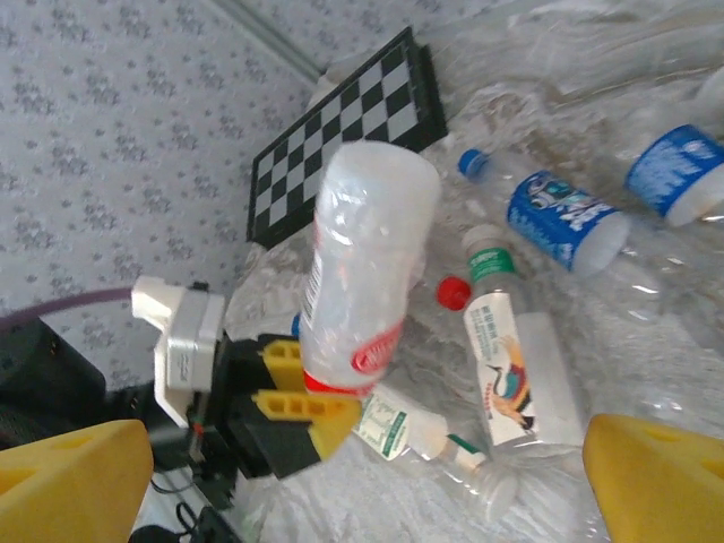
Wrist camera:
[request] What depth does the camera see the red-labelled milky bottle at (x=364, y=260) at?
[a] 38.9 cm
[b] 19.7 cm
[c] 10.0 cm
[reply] b
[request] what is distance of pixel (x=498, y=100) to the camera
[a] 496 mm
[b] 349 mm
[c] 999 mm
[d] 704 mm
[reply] a
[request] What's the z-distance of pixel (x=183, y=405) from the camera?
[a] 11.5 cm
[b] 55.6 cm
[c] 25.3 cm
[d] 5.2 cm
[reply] c
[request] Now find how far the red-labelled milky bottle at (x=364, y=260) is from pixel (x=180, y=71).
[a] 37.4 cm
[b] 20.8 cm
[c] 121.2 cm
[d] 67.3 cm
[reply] d
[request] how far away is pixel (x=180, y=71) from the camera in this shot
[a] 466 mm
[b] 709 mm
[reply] b
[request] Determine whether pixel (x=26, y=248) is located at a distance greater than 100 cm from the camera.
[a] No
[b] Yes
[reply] a
